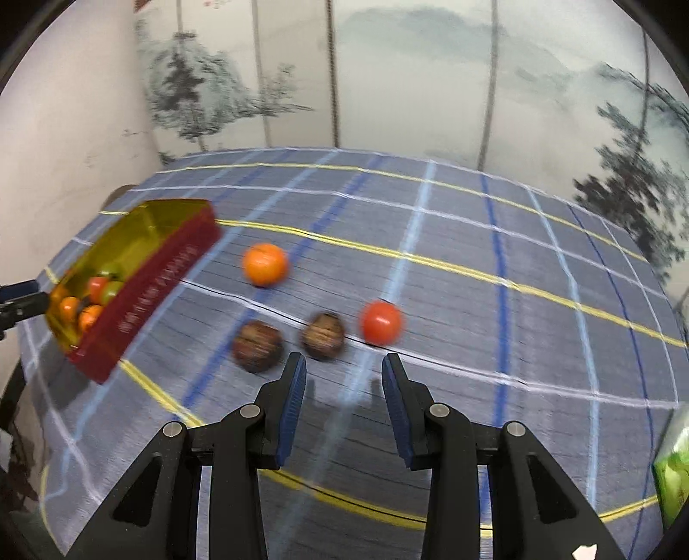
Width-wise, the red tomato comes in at 1.3 inches.
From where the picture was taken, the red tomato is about 6.9 inches away.
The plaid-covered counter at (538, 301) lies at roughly 8.3 inches from the camera.
